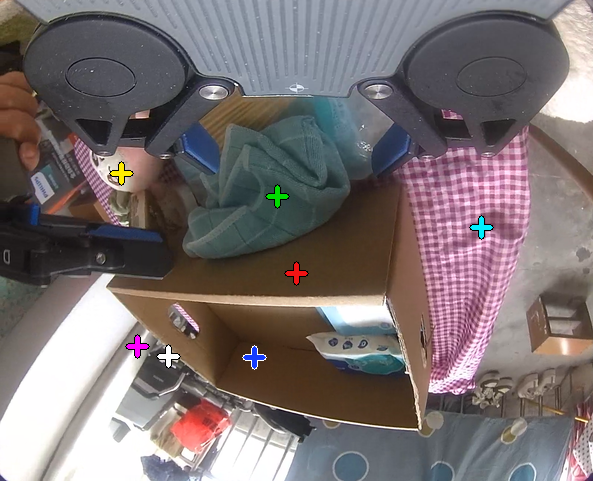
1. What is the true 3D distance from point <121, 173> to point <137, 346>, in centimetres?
103.1 centimetres
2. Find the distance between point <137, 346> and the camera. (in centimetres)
95.8 centimetres
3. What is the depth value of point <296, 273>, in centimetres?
16.2 centimetres
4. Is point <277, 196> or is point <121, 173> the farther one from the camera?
Point <121, 173>
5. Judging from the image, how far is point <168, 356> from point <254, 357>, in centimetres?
95.6 centimetres
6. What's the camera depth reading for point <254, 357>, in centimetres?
44.8 centimetres
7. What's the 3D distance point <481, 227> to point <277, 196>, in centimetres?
16.4 centimetres
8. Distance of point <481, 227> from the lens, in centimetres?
18.9 centimetres
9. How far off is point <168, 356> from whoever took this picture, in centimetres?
114.8 centimetres
